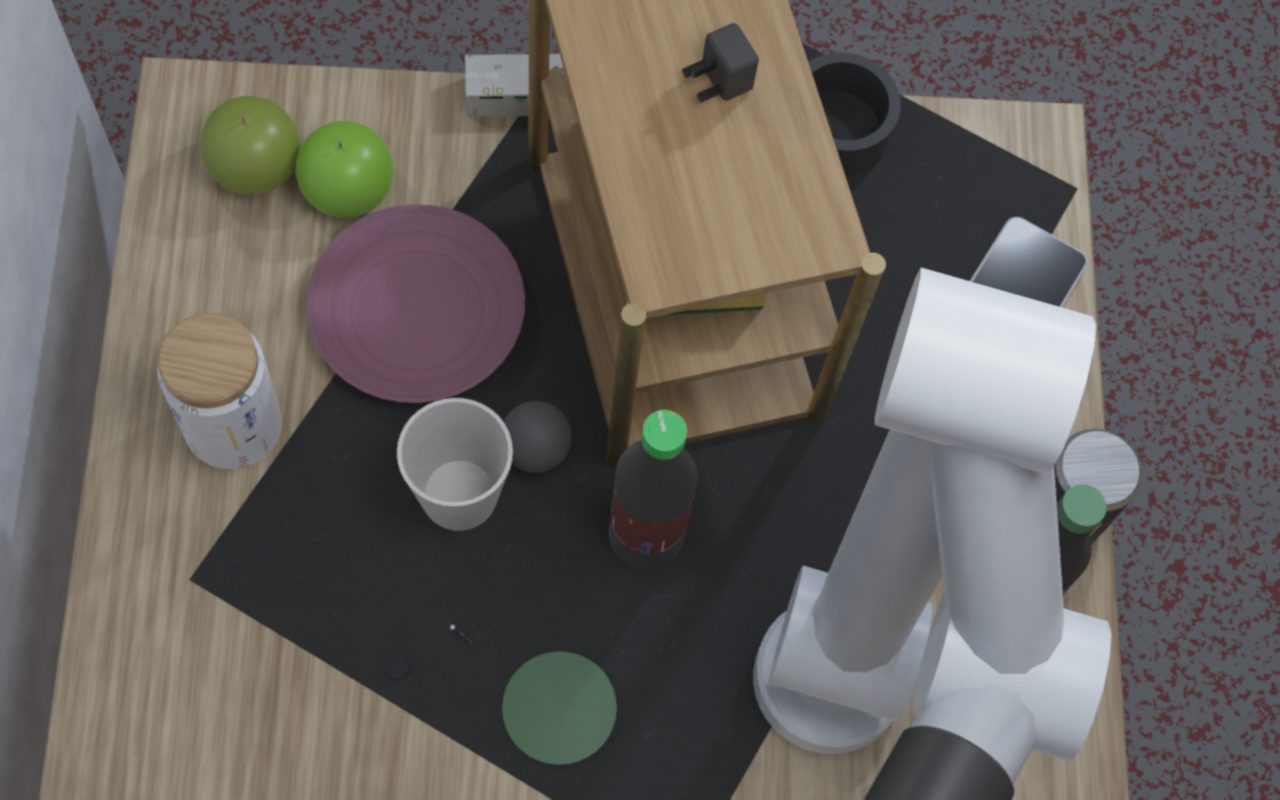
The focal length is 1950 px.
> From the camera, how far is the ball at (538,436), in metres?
1.52
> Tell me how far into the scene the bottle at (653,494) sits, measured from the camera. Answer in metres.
1.40
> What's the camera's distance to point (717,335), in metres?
1.46
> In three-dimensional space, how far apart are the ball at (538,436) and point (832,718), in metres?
0.31
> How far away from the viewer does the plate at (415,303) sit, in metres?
1.61
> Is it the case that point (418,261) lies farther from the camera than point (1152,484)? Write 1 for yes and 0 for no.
0
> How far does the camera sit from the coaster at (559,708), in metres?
1.49
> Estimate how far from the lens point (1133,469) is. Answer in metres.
1.47
